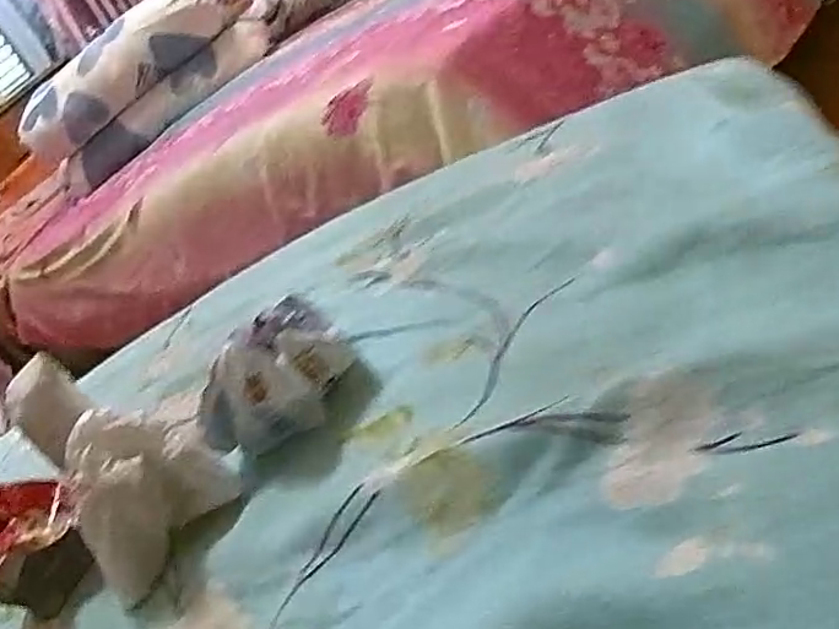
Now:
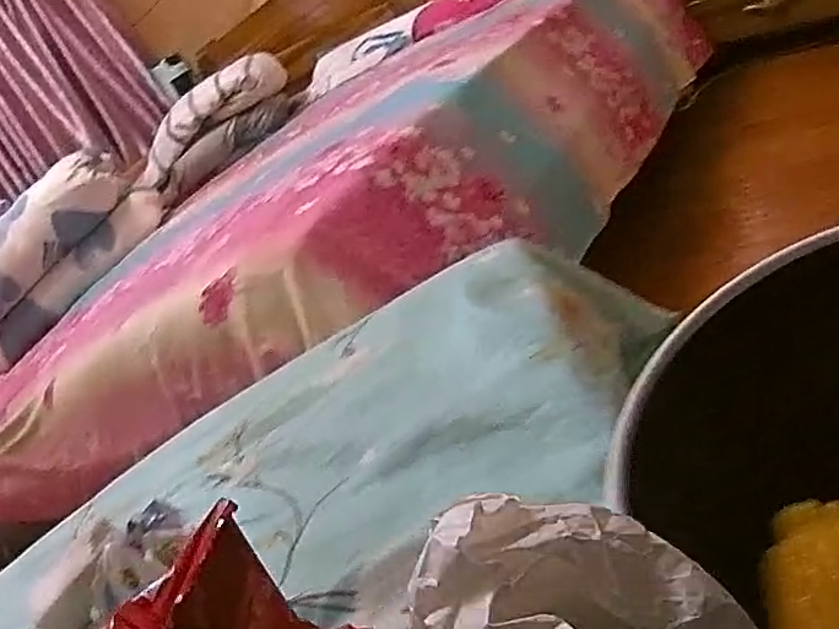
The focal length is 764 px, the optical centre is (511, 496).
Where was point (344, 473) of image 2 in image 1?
[565, 276]
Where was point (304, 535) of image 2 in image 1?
[515, 343]
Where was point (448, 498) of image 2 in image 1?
[735, 315]
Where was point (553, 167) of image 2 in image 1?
[712, 28]
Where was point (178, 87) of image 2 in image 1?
out of view
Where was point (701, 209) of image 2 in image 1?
out of view
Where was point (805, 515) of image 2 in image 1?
out of view
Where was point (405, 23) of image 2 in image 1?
out of view
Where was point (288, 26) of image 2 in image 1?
out of view
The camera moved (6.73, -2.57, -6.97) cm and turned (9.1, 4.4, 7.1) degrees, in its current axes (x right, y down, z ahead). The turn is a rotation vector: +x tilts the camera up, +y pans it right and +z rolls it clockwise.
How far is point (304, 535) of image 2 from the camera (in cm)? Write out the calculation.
Same point in image 1: (515, 343)
Lens distortion: small
Without the rotation = (515, 343) rotated by (-9.1, -4.4, -7.1) degrees = (446, 470)
Disparity in x = 446 - 304 = 142 px
Pixels from centre = 446 - 511 = -65 px
Depth = (focal length * move right - pixels from centre * move ahead) / disparity = (764 * 6.73 - (-65) * (-6.97)) / 142 = (5141.72 - 453.05) / 142 = 4688.67 / 142 = 33.0 cm
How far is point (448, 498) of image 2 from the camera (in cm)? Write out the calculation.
Same point in image 1: (735, 315)
Lens distortion: too large to triangulate
Depth ≈ 28.5 cm
